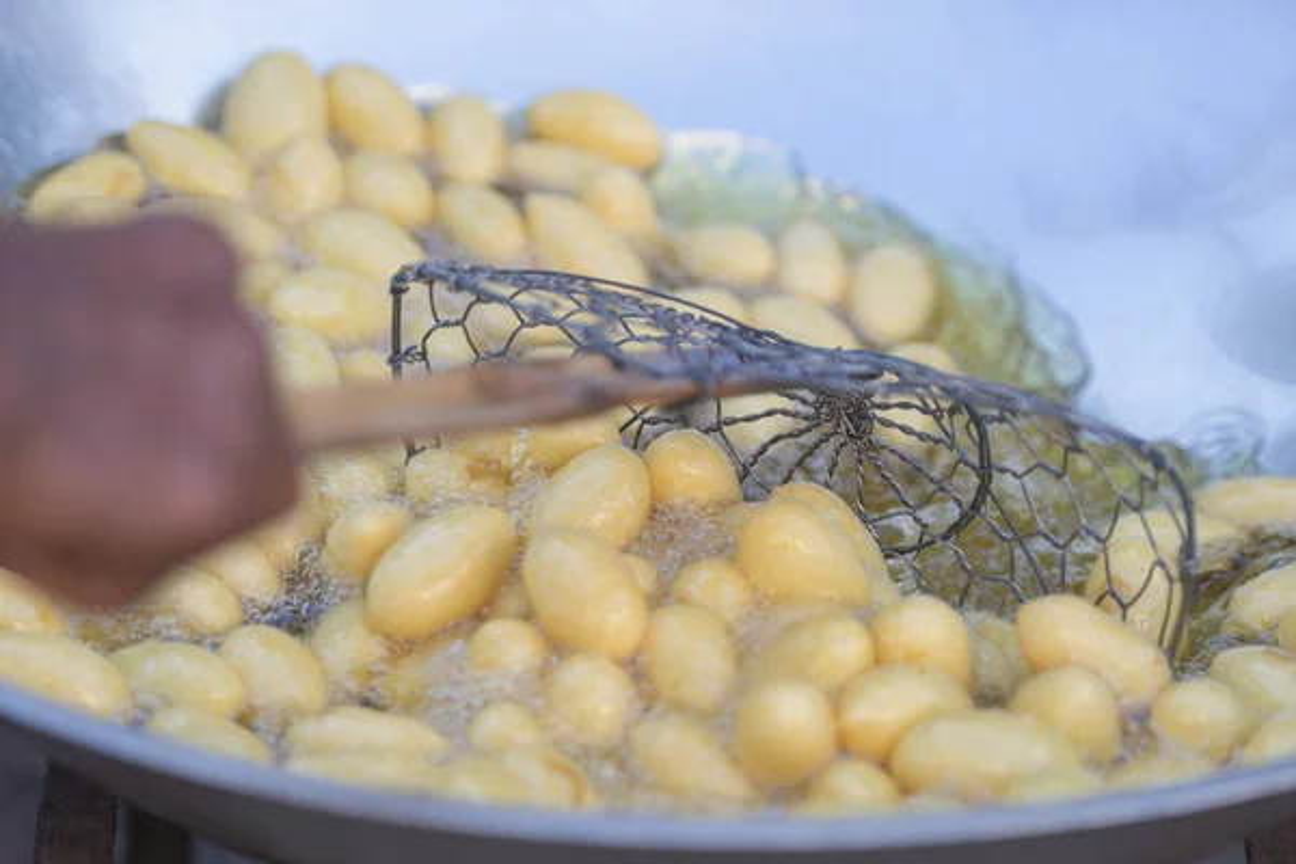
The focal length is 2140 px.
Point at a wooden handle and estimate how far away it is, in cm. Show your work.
Location: (480, 400)
Endpoints: (290, 417), (765, 383)
Size in pixels = sqrt((765 - 290)**2 + (417 - 383)**2) = 476 px
True size ~ 14.5 cm
Depth = focal length * true size / size in pixels = 2140 * 14.5 / 476 = 65.2 cm
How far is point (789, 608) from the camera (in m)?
0.825
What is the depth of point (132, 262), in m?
0.609
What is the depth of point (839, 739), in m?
0.764
